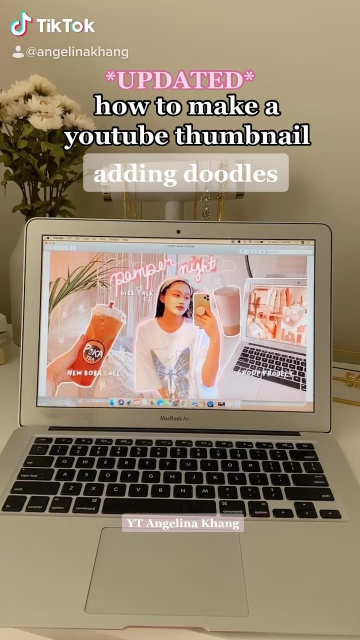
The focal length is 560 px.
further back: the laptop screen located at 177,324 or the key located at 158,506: The laptop screen
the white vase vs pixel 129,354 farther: The white vase
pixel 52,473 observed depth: 50.5 centimetres
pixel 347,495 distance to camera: 48.3 centimetres
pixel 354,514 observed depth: 46.3 centimetres
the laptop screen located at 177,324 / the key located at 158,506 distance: 19.2 centimetres
